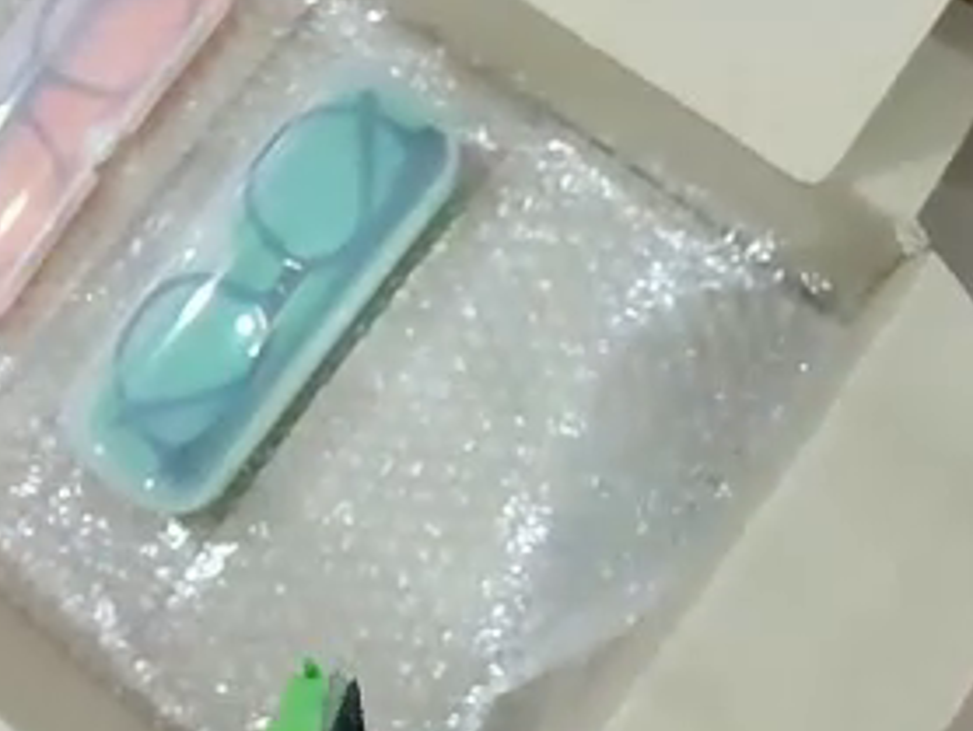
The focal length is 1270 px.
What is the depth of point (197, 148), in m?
0.43
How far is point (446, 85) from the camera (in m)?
0.42
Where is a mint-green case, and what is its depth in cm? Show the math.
Pixel: (348, 187)
Edge pixels: (113, 483), (412, 100)
Span in the image = sqrt((412 - 113)**2 + (483 - 100)**2) = 486 px
Real span ~ 15.9 cm
Depth = focal length * real span / span in the image = 1270 * 15.9 / 486 = 41.5 cm
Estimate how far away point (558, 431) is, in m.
0.42
